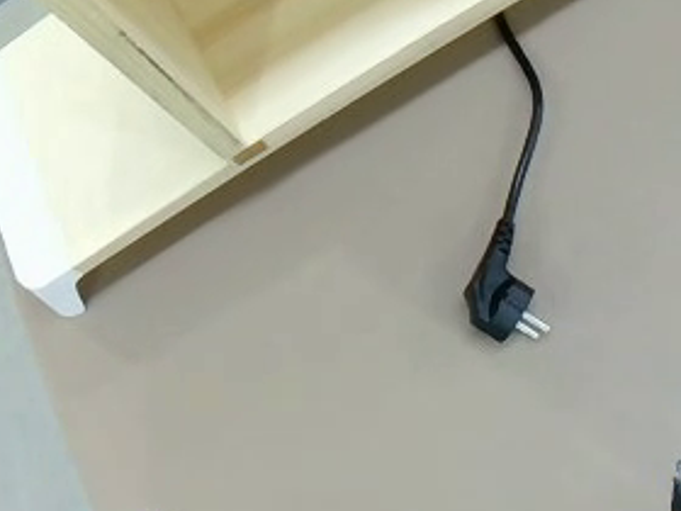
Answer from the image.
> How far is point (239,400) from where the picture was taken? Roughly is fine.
about 55 cm
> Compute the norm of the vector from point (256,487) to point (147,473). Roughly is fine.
about 8 cm
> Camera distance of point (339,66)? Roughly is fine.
about 51 cm
